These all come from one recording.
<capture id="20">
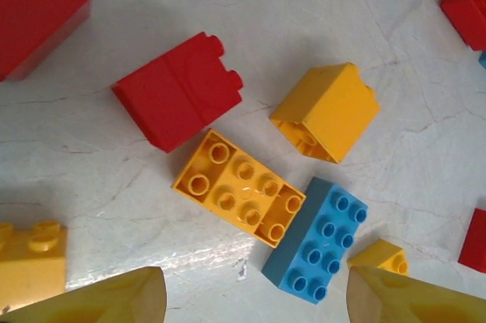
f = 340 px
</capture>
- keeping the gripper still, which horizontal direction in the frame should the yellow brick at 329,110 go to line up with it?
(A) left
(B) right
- (A)
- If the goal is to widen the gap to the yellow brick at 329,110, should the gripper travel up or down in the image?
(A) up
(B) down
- (B)
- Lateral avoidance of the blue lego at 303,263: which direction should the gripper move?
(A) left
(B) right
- (A)
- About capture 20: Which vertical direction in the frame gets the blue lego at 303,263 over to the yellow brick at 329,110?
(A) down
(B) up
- (B)
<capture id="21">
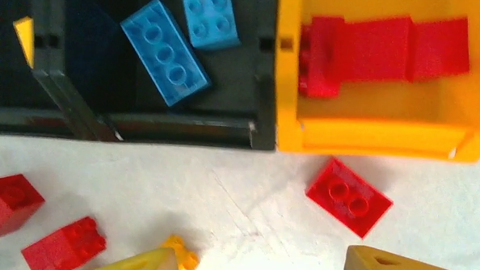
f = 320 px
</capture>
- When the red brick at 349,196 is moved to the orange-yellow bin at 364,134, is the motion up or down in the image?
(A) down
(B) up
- (B)
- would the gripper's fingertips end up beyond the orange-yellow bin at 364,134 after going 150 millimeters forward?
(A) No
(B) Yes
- (B)
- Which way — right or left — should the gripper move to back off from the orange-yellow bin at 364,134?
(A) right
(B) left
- (B)
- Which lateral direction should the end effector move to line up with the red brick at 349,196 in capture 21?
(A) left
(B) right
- (B)
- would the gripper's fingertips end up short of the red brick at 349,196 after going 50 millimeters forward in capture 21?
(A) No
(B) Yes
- (B)
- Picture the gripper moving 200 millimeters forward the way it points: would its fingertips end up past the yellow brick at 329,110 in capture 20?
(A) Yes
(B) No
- (A)
